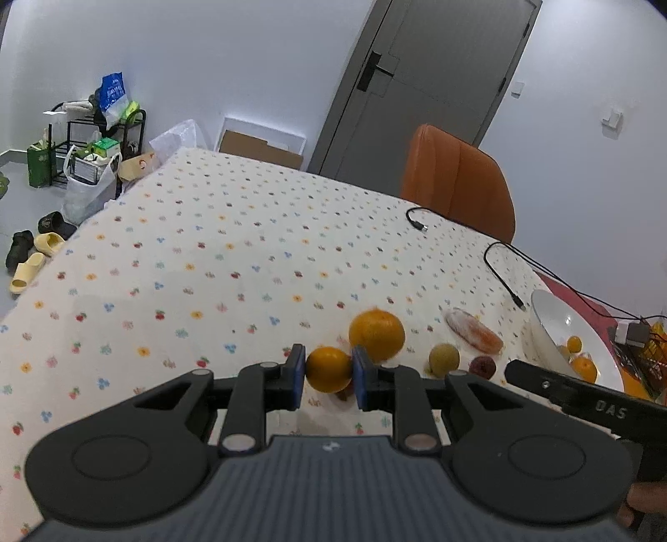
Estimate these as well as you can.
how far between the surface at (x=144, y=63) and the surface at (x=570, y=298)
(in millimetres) about 1987mm
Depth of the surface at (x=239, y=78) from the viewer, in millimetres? about 1262mm
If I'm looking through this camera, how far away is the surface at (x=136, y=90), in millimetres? about 1190mm
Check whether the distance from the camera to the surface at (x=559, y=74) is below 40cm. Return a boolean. false
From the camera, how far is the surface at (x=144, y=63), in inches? about 43.6in
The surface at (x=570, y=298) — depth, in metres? about 0.529m
